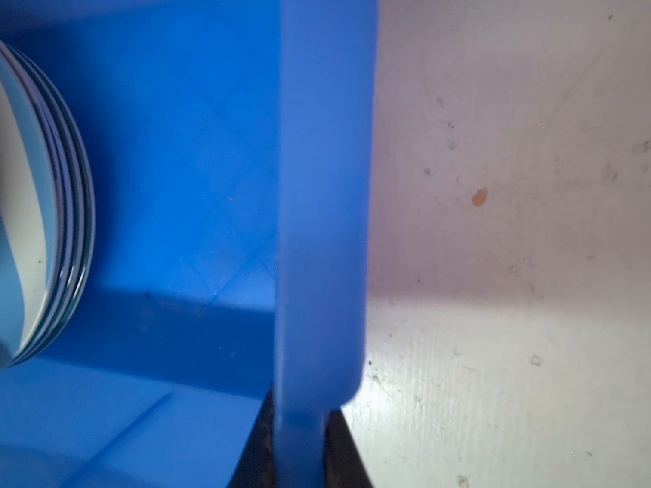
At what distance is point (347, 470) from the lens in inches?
2.49

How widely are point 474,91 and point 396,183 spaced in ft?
0.170

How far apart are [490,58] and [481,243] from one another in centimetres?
8.0

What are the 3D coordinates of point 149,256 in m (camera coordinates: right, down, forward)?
(-0.110, 0.007, 0.172)

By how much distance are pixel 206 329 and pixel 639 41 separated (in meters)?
0.241

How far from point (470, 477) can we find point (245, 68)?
0.767 feet

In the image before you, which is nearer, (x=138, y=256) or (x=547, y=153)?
(x=547, y=153)

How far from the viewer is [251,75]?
154 millimetres

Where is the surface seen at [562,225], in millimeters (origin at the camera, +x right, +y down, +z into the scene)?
(106, -8, 141)

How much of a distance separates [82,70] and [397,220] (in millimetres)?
211

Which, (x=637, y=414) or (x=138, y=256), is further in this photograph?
(x=138, y=256)

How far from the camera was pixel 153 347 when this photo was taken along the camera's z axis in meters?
0.175

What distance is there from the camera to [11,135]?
0.443 feet

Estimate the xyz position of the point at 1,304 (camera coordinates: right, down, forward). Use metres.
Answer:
(-0.182, 0.032, 0.147)

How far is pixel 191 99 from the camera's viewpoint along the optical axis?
0.522 ft

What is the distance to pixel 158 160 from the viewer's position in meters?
0.165

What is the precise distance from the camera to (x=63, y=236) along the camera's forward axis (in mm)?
143

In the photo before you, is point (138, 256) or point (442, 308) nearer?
point (442, 308)

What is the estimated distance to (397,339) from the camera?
15.7 cm

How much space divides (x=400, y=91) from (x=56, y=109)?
181 millimetres

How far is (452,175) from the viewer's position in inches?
5.75
